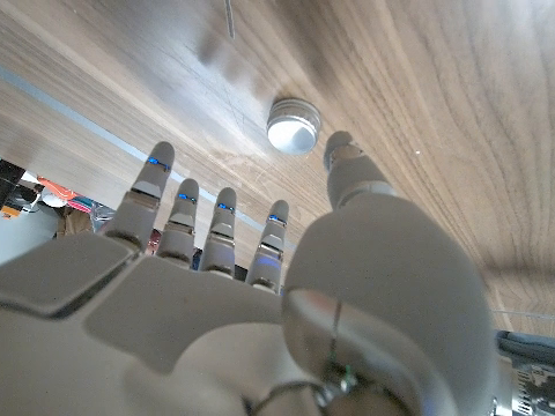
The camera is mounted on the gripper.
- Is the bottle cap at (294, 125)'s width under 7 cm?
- yes
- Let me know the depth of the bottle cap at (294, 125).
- about 16.7 cm
